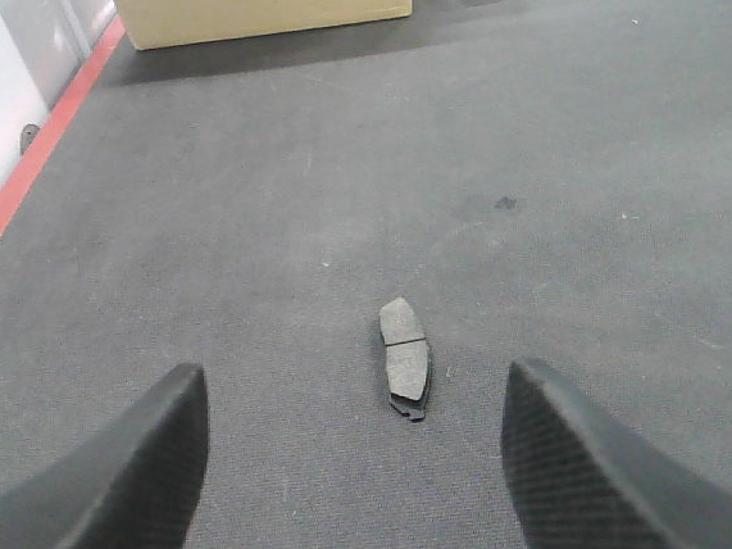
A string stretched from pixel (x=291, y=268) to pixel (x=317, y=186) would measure 12.9 cm.
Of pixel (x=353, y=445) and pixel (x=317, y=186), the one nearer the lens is pixel (x=353, y=445).
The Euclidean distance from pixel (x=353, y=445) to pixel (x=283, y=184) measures 33.9 cm.
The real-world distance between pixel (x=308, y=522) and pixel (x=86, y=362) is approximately 25.1 cm.
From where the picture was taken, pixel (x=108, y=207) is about 70.8 cm away.
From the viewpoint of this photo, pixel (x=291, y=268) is 59.1 cm away.
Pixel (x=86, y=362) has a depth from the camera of 54.2 cm.
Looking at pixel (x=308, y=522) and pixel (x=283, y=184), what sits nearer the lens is pixel (x=308, y=522).
